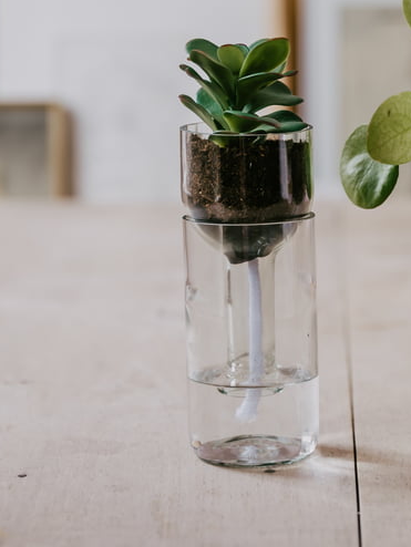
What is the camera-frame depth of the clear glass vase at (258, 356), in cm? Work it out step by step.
Edge pixels: (249, 224), (255, 467)
Real size across the view ≈ 14.7 cm
Apparent size = √((255 - 249)² + (467 - 224)²) = 243 px
Focal length ≈ 1040 px
Distance from the camera = focal length · real size / apparent size = 1040 · 14.7 / 243 = 62.9 cm
